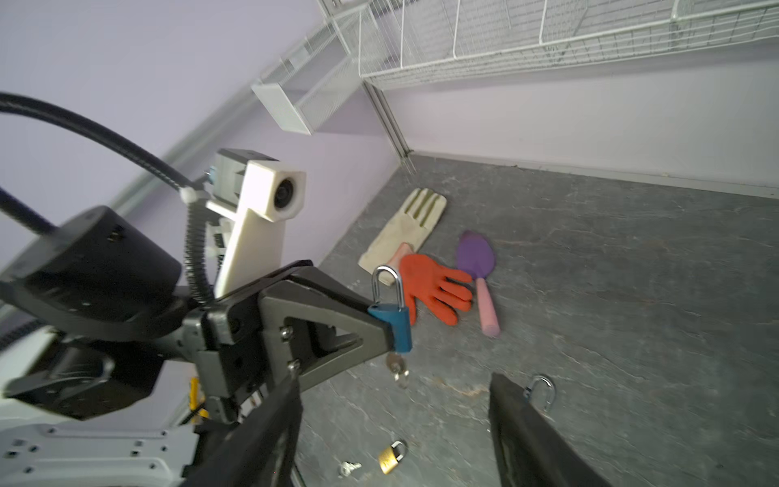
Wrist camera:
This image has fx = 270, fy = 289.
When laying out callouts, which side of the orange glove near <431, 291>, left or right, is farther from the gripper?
right
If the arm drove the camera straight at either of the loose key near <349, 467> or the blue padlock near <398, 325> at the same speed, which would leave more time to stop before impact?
the loose key
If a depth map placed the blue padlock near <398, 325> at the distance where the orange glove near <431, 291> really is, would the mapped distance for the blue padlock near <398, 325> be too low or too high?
too high
